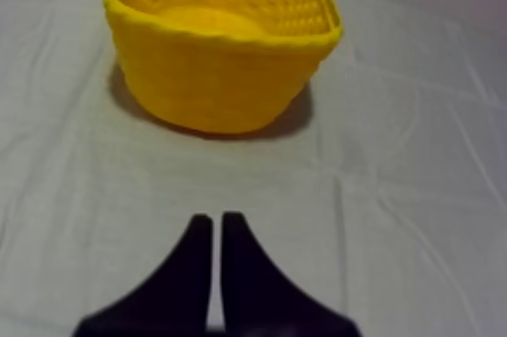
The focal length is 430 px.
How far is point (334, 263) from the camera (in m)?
0.28
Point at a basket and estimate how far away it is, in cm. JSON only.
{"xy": [223, 15], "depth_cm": 44.3}
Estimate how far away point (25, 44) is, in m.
0.37
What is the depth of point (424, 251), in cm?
29.9
